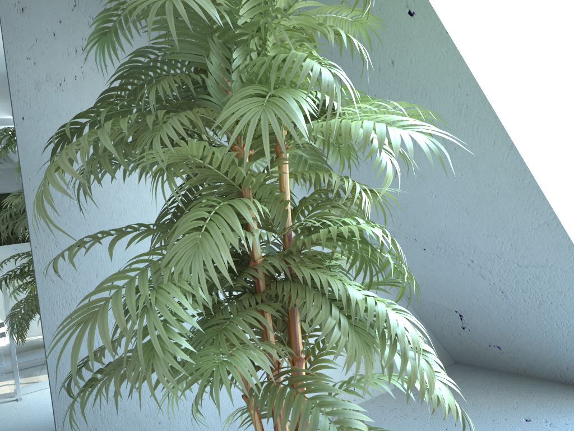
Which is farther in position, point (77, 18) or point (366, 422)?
point (366, 422)

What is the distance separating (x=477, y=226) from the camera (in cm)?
209

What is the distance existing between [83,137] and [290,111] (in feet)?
1.17

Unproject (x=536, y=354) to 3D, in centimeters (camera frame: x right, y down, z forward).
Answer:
(125, 70, 249)

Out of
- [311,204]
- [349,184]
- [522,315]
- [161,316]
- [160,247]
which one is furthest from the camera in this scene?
[522,315]

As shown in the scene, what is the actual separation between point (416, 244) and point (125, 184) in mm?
1386

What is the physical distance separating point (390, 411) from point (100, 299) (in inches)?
79.1

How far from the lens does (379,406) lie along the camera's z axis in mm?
2576

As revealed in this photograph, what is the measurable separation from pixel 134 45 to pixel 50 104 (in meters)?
0.45

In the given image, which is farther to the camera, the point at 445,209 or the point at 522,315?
the point at 522,315

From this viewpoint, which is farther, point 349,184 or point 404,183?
point 404,183

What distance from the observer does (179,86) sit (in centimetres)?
119

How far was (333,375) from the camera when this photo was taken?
101 inches

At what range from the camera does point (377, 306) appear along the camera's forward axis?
0.99 m

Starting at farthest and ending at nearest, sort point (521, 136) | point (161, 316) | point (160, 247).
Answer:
point (521, 136)
point (160, 247)
point (161, 316)

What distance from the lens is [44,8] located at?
1961 mm

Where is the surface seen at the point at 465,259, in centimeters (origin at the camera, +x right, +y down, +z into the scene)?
(82, 20, 229)

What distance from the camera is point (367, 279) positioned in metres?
2.76

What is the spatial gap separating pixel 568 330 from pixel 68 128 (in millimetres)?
2184

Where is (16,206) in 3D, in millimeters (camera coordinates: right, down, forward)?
(-1013, -35, 1861)

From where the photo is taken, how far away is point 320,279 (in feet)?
3.60

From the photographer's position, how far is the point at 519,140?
1707 mm

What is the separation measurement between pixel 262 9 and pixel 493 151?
1066 millimetres
